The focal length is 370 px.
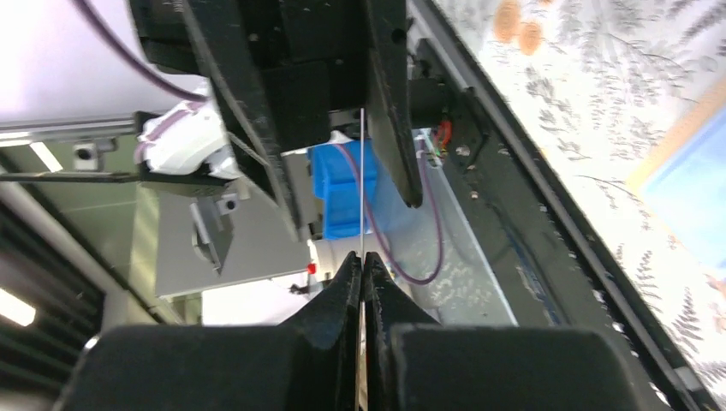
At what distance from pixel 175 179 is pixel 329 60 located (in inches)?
13.84

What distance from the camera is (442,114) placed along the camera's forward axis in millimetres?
471

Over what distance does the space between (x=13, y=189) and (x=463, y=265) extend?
11.960ft

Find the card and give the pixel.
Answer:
[362,170]

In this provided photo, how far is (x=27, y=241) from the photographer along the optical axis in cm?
300.2

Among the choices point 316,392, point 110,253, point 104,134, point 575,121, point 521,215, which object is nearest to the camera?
point 316,392

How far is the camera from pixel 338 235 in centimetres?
86.4

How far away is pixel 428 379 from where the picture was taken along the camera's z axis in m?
0.031

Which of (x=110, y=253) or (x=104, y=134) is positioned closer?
(x=104, y=134)

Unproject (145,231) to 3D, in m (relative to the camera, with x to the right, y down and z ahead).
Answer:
(-2.140, 0.212, 3.568)

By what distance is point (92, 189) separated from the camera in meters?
3.053

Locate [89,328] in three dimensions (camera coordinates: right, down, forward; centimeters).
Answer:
(-278.6, 119.2, 368.1)

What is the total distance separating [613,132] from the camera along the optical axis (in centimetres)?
26.7

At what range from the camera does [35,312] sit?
10.030 ft

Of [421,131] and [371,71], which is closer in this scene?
[371,71]

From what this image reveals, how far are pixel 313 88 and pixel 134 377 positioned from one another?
183mm

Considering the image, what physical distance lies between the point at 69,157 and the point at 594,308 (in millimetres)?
916

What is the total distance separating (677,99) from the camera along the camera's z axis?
22.3 centimetres
